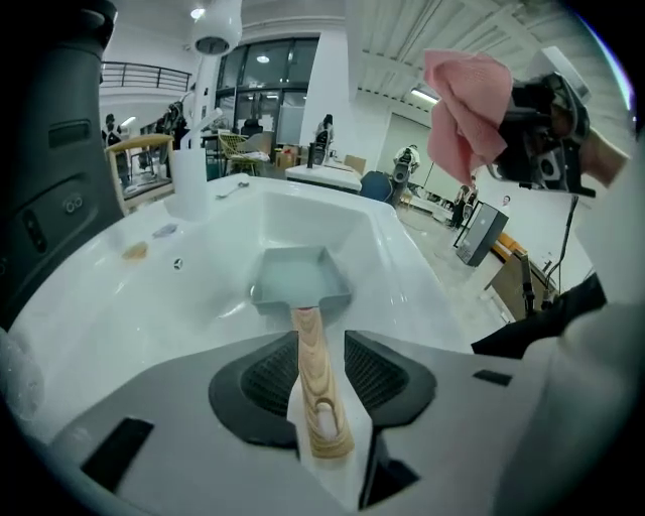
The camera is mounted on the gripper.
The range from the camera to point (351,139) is 366.8 centimetres.
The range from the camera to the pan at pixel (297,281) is 33.1 centimetres.
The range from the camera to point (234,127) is 351.5 centimetres.
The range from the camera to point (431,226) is 315.8 centimetres.
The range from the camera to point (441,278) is 165.1 centimetres.
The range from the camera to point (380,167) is 406.5 centimetres.
